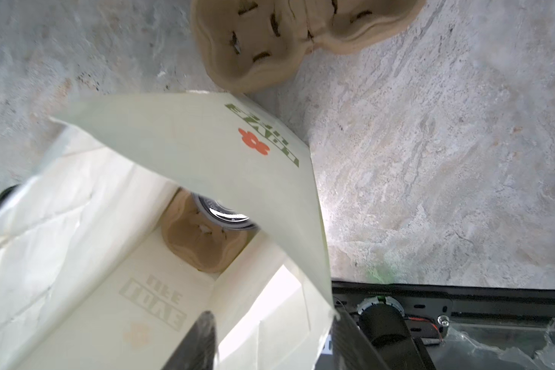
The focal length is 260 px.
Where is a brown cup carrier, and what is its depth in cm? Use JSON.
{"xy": [273, 7], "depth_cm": 27.6}
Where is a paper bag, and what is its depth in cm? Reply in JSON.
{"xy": [119, 315], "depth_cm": 23.6}
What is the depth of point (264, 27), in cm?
28.9
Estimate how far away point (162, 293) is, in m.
0.285
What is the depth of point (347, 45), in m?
0.251
